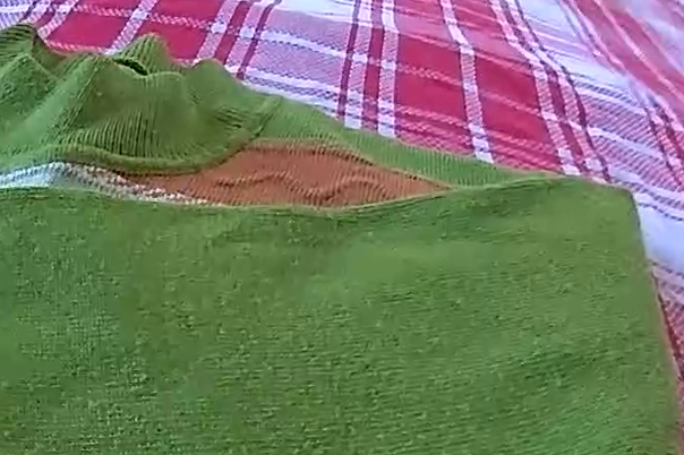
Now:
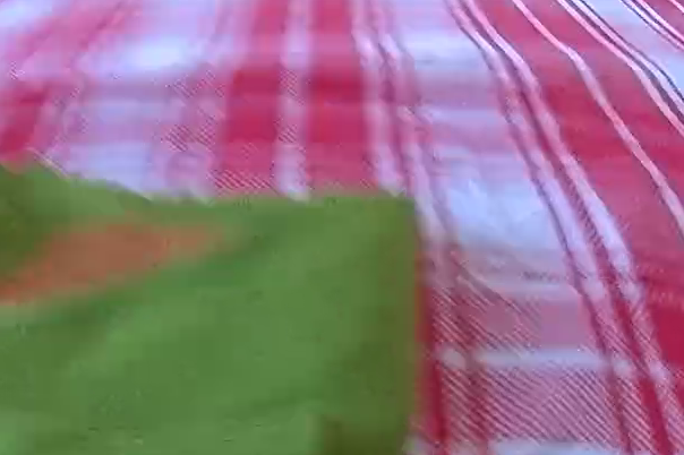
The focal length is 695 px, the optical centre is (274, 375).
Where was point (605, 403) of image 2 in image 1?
out of view
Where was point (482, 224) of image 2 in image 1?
[666, 245]
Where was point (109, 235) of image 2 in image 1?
[316, 156]
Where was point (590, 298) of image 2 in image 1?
out of view
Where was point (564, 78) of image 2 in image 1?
out of view
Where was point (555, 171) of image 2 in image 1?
out of view
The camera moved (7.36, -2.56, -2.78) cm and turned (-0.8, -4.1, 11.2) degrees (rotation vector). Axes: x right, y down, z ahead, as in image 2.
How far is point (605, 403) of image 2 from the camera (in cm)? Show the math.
Match in image 1: out of view, so can't triangulate
Depth ≈ 18.6 cm
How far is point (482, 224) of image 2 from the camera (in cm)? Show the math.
Match in image 1: (666, 245)
Lens distortion: too large to triangulate
Depth ≈ 24.4 cm
